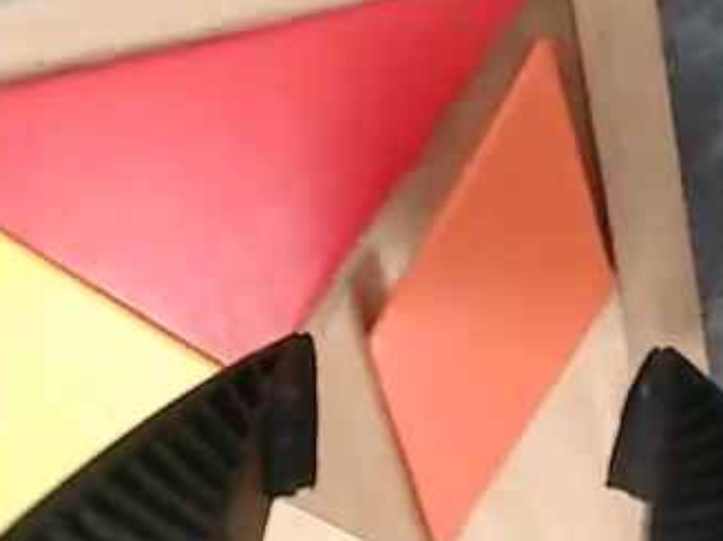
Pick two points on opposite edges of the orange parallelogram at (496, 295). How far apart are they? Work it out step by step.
Actual span ≈ 2.6 cm
Edges: (418, 250), (578, 344)
Span in the image = sqrt((578 - 418)^2 + (344 - 250)^2) = 186 px
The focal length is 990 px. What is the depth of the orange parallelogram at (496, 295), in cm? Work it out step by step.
Distance = focal length * actual span / span in the image = 990 * 2.6 / 186 = 13.8 cm
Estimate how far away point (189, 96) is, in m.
0.133
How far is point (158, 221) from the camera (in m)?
0.138
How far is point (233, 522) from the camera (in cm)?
9.7
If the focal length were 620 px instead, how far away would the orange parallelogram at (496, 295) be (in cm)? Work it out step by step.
Distance = focal length * actual span / span in the image = 620 * 2.6 / 186 = 8.7 cm
